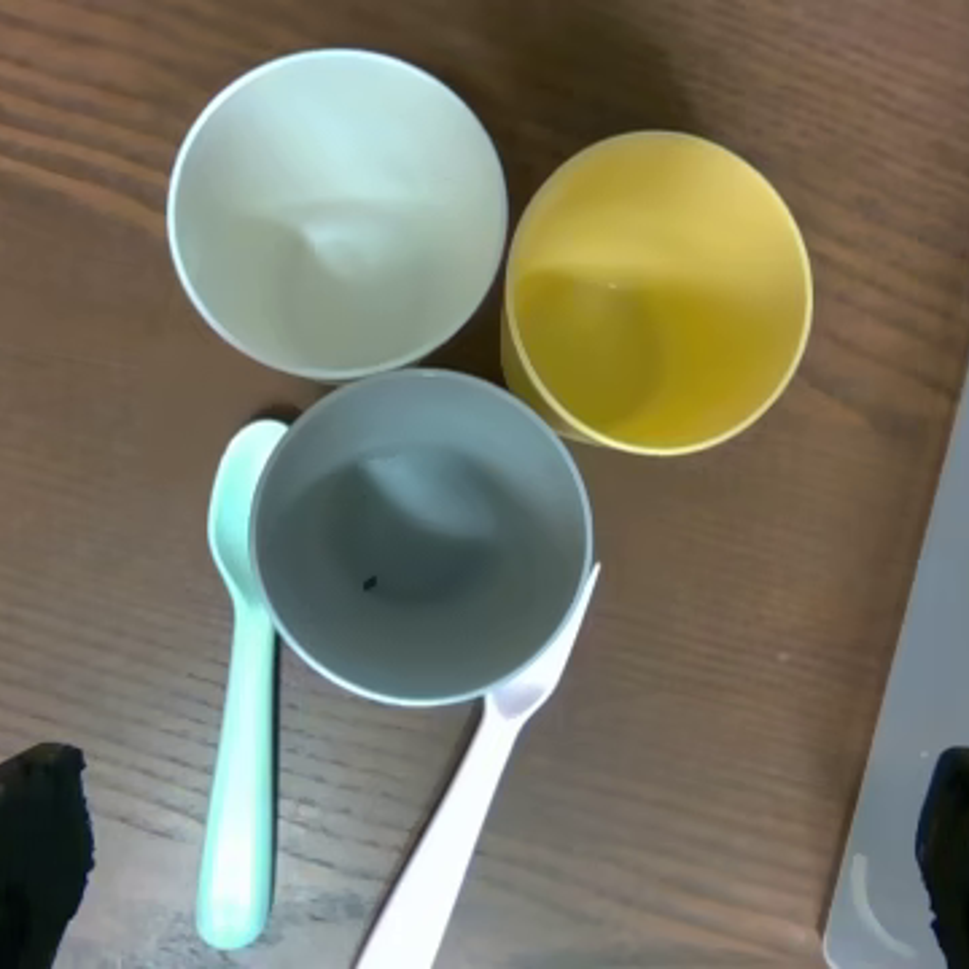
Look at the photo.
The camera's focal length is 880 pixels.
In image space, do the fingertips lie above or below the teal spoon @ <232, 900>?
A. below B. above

B

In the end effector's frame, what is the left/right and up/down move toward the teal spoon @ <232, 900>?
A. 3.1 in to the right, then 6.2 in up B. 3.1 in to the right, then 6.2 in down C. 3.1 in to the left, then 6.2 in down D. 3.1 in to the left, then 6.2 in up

C

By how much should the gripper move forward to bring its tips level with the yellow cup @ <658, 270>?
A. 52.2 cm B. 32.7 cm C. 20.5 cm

C

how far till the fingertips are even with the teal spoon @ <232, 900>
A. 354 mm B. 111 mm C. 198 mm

B

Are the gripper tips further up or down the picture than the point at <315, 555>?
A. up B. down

B

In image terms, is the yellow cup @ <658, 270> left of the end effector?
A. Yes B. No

B

